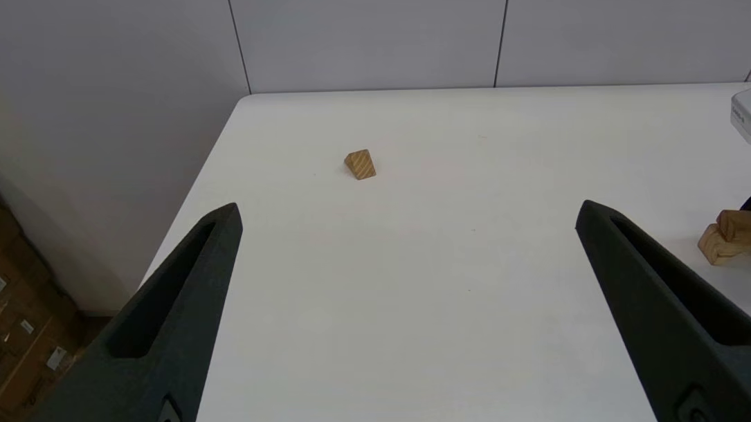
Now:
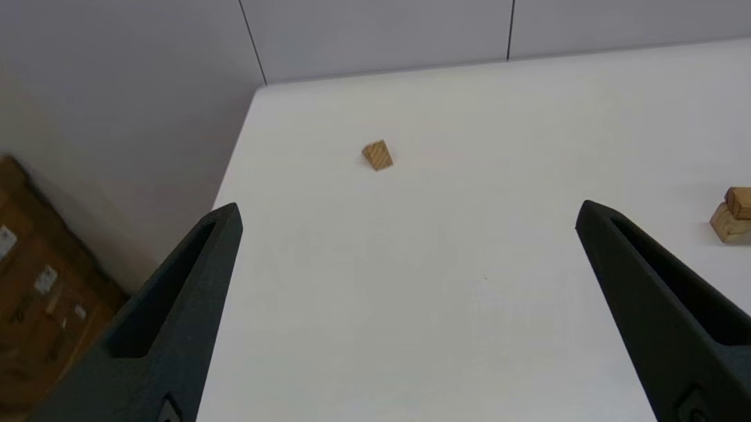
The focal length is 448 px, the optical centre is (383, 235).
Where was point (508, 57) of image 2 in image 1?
[495, 85]
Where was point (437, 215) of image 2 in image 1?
[420, 225]
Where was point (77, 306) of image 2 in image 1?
[24, 320]
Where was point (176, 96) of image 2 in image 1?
[156, 100]
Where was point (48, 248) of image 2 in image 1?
[0, 254]
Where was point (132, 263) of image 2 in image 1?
[92, 277]
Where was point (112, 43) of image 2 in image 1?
[94, 39]
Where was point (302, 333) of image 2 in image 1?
[268, 338]
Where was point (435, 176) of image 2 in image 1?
[420, 188]
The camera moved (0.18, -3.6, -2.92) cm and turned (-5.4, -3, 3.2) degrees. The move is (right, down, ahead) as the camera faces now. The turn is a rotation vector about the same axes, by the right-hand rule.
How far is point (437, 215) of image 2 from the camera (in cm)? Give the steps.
Same point in image 1: (420, 225)
Lens distortion: small
Without the rotation = (420, 225) rotated by (5.4, 3, -3.2) degrees = (442, 180)
Shift in y = 180 - 215 = -35 px
Pixels from centre = 180 - 235 = -55 px
Depth = (focal length * move down - pixels from centre * move ahead) / shift = (448 * (-3.6) - (-55) * (-2.92)) / (-35) = (-1612.8 - 160.6) / (-35) = -1773.4 / (-35) = 50.7 cm
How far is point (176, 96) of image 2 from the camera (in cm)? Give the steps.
Same point in image 1: (156, 100)
Lens distortion: small
Without the rotation = (156, 100) rotated by (5.4, 3, -3.2) degrees = (170, 69)
Shift in y = 69 - 96 = -27 px
Pixels from centre = 69 - 235 = -166 px
Depth = (focal length * move down - pixels from centre * move ahead) / shift = (448 * (-3.6) - (-166) * (-2.92)) / (-27) = (-1612.8 - 484.72) / (-27) = -2097.52 / (-27) = 77.7 cm
